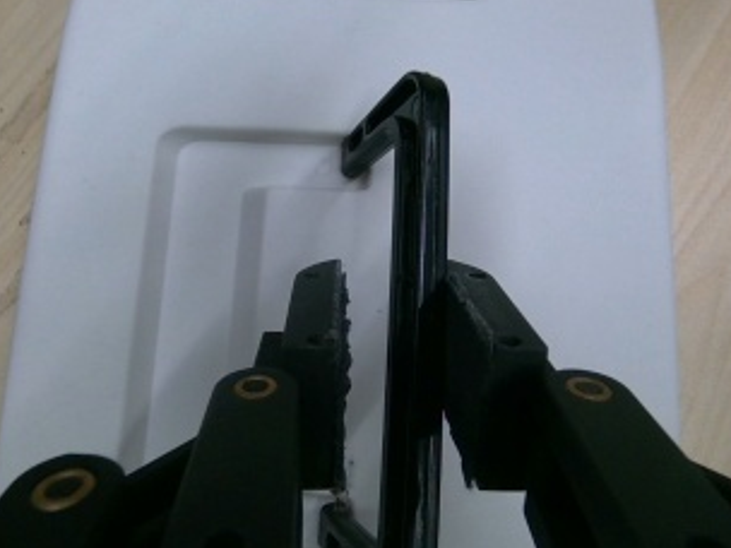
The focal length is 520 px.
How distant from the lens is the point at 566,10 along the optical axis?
15.0 cm

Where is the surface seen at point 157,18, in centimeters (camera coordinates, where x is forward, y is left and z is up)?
(14.5, 6.0, 7.3)

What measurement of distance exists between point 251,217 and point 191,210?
0.017 m

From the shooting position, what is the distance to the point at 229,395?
0.231ft

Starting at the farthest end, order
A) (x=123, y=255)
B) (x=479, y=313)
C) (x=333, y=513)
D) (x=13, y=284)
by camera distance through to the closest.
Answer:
(x=13, y=284)
(x=123, y=255)
(x=333, y=513)
(x=479, y=313)

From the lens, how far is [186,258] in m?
0.140

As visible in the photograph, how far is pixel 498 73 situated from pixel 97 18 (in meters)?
0.115

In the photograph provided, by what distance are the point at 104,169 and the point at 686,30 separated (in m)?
0.194

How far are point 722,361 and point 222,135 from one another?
16.6cm

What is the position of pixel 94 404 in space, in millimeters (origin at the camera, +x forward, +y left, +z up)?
(131, 69, -34)

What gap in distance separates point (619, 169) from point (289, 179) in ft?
0.296

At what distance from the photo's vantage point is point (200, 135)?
0.144 m

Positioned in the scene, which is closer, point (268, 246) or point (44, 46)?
point (268, 246)

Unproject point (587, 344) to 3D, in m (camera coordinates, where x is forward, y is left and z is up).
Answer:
(0.138, -0.058, -0.018)

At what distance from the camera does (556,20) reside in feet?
0.491

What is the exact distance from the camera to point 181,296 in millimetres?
139

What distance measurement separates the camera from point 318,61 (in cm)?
14.5

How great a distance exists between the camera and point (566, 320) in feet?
0.454

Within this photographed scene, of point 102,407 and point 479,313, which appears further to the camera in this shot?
point 102,407

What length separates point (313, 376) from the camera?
76 millimetres

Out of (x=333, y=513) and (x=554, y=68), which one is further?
(x=554, y=68)

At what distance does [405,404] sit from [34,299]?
105 millimetres

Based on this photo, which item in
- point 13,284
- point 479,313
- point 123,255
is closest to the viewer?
point 479,313
